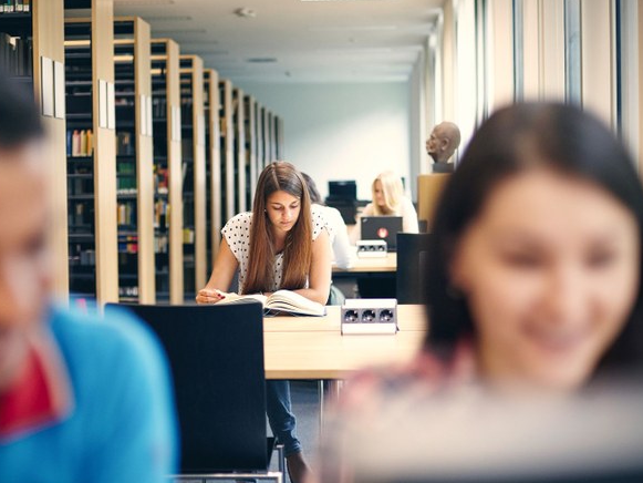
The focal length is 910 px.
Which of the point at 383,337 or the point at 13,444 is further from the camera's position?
the point at 383,337

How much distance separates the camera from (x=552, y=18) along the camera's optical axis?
4.89 metres

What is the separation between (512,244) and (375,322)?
218 cm

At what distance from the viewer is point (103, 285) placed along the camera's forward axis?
6.10m

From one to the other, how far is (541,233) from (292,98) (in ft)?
62.7

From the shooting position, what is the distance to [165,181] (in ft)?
28.3

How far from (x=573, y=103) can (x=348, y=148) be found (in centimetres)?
1860

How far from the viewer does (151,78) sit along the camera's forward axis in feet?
26.0

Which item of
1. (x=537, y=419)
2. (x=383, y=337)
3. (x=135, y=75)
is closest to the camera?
(x=537, y=419)

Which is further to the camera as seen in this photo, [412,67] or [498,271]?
[412,67]

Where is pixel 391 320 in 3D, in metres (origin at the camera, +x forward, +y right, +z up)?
(2.88, 0.22, -0.25)

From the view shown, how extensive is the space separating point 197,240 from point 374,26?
176 inches

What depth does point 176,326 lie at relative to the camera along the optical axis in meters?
2.22

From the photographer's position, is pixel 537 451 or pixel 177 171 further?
pixel 177 171

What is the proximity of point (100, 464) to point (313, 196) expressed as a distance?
4.19 m

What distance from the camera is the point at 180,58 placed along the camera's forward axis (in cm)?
957

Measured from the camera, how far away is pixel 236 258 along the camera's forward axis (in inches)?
146

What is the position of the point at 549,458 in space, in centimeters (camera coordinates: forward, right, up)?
(50, 12, -12)

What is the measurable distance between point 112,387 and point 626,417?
36cm

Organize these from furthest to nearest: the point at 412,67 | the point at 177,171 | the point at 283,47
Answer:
the point at 412,67, the point at 283,47, the point at 177,171

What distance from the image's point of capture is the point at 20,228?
1.82ft

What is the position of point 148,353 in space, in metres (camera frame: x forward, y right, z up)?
(0.71, -0.14, -0.09)

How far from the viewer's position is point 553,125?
2.44 feet
